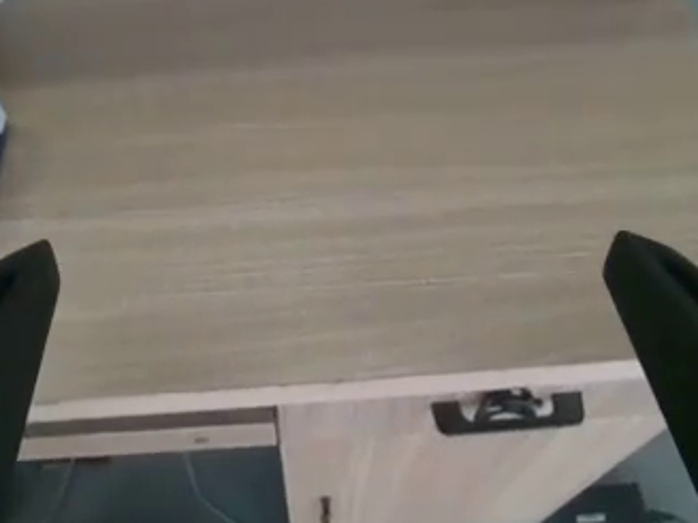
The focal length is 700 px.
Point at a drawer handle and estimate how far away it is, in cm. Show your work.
Position in the image: (511, 413)
Edge pixels: (434, 417), (581, 403)
Size in the image = sqrt((581 - 434)**2 + (417 - 403)**2) = 148 px
Actual size ~ 10.6 cm
Depth = focal length * actual size / size in the image = 700 * 10.6 / 148 = 50.1 cm
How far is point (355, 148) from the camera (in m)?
0.514
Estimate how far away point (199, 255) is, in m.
0.471
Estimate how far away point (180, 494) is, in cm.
109.0
